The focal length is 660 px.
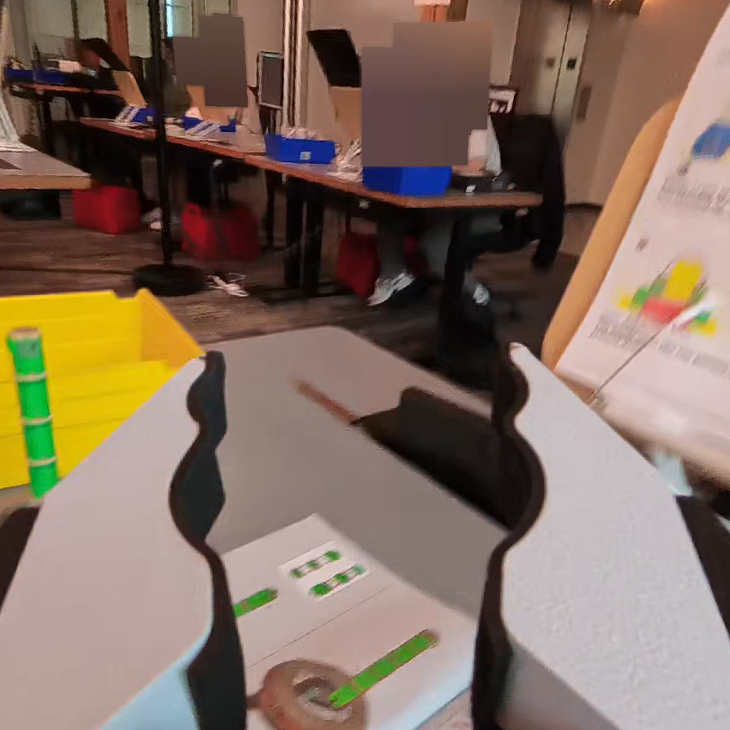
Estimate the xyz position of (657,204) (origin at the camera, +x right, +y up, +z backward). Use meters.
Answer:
(0.203, 0.110, -0.465)

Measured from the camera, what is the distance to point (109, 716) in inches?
2.45

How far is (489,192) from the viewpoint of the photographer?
2.777m

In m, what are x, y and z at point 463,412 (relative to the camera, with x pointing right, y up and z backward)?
(0.091, -0.046, -0.607)

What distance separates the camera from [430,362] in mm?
2847

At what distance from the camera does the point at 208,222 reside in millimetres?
4068

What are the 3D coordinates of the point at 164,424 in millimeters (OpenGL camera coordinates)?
(-33, -10, -107)

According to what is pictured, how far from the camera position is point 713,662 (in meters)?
0.067

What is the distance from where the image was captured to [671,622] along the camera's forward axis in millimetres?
72

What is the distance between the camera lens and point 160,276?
3.473 m

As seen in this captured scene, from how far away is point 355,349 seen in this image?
0.914 m

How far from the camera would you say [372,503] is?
0.562 metres
